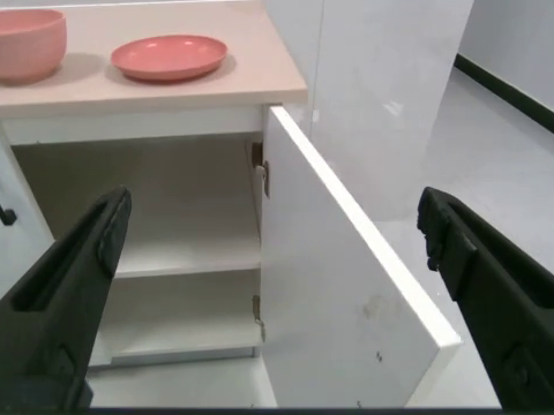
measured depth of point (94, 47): 0.619 m
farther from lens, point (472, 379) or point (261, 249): Point (472, 379)
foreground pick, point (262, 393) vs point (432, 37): Point (262, 393)
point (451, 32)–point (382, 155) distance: 0.429 m
